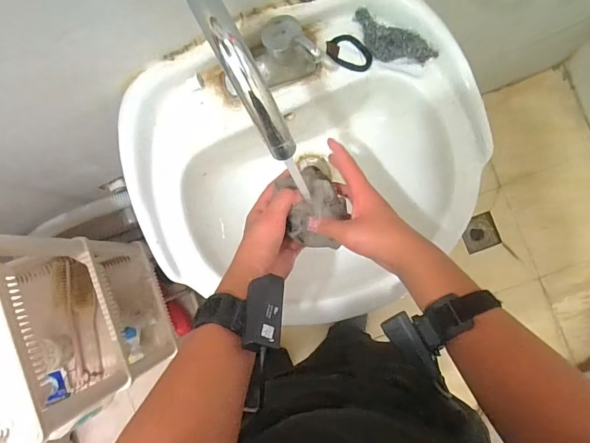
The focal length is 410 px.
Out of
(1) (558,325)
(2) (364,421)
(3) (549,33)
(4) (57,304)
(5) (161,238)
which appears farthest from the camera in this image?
(1) (558,325)

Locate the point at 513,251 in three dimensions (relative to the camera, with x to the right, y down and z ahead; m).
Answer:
(0.652, 0.092, 1.211)

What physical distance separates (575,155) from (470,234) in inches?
14.16

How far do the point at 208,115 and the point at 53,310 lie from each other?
51.2 centimetres

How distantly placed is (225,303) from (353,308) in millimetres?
206

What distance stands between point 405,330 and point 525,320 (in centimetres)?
97.9

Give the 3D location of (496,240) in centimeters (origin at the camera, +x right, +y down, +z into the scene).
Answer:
(60.7, 5.9, 122.9)

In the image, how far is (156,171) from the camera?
1.871 ft

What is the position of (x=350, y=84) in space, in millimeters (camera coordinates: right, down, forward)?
(73, -180, 559)

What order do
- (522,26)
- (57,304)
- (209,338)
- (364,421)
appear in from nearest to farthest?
(364,421) < (209,338) < (57,304) < (522,26)

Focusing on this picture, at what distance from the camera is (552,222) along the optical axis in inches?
47.16

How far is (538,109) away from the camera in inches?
46.57

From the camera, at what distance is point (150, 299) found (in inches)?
38.44

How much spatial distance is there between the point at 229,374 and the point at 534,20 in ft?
3.10

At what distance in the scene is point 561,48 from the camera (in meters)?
1.13

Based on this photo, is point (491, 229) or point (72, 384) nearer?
point (72, 384)

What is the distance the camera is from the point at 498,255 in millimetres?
1215

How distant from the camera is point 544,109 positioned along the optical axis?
3.881 feet

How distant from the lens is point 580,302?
3.852 feet

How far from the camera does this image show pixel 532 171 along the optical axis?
3.960 ft

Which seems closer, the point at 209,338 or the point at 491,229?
the point at 209,338

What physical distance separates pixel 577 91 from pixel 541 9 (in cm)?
50.0

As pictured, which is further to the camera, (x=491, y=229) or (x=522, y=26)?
(x=491, y=229)
